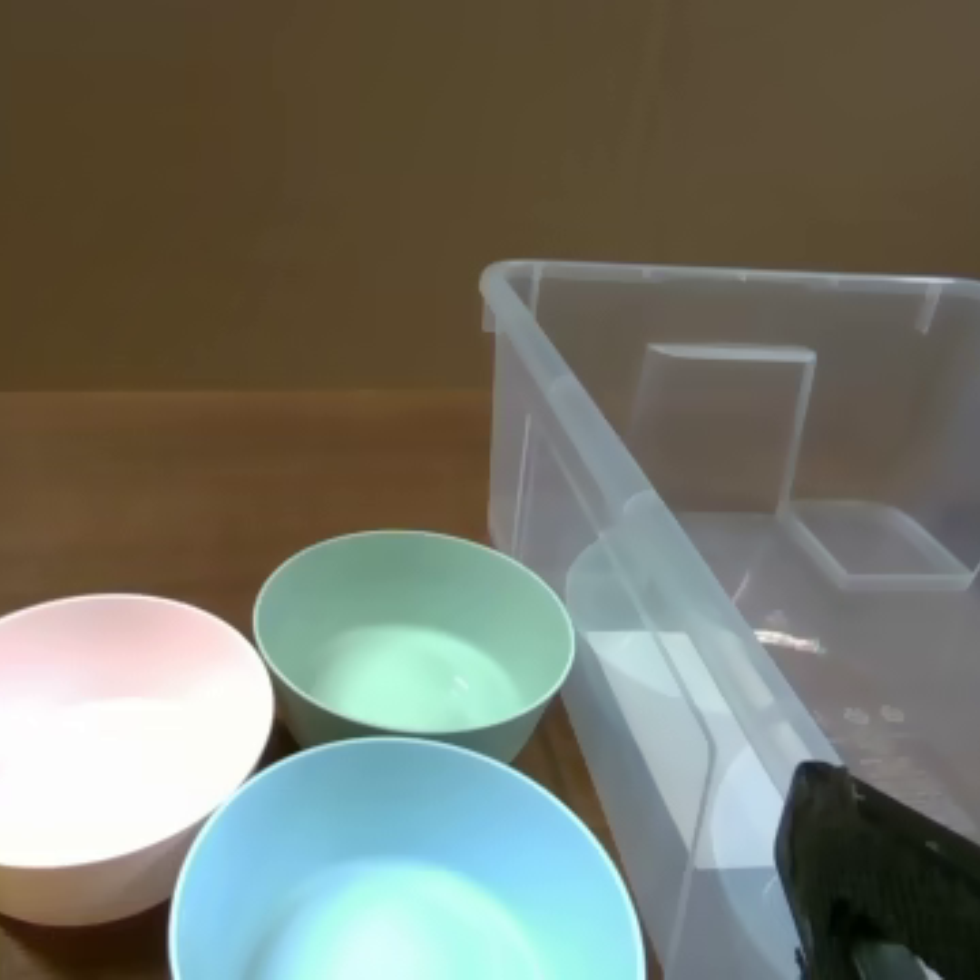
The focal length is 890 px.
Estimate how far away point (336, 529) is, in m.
0.47
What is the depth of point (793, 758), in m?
0.16
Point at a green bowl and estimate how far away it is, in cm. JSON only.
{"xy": [409, 627], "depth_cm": 38.7}
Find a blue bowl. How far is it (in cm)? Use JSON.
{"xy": [393, 861], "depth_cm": 27.8}
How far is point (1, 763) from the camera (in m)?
0.31
